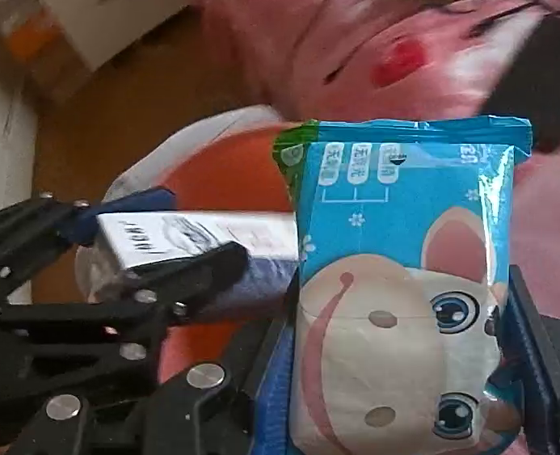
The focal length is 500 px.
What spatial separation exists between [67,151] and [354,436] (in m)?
1.649

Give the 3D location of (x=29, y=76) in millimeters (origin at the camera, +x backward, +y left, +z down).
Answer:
(-1799, 1065, -552)

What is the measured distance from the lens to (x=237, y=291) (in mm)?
212

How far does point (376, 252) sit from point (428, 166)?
1.00 inches

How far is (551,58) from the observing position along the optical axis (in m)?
0.295

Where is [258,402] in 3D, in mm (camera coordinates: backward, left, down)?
(-84, 5, 31)

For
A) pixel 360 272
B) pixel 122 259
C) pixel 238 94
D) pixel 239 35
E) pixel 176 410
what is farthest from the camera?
pixel 238 94

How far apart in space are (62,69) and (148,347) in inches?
70.86

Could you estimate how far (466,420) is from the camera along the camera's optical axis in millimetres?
85

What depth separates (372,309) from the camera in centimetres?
9.6

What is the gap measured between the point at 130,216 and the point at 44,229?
44mm

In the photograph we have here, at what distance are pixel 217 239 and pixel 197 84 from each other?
1.247 metres

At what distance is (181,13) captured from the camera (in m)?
1.702

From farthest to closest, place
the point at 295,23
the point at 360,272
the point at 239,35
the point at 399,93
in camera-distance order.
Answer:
the point at 239,35, the point at 295,23, the point at 399,93, the point at 360,272

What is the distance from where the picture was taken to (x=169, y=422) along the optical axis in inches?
3.02

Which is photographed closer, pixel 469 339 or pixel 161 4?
pixel 469 339

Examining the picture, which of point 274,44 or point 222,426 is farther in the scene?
point 274,44

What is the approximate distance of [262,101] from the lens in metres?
0.820

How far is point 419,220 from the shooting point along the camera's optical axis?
103 millimetres

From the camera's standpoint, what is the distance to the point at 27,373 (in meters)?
0.136

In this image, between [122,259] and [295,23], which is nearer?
[122,259]

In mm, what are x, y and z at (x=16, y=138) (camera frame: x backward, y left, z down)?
(-1586, 962, -267)

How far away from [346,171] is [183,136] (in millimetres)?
357
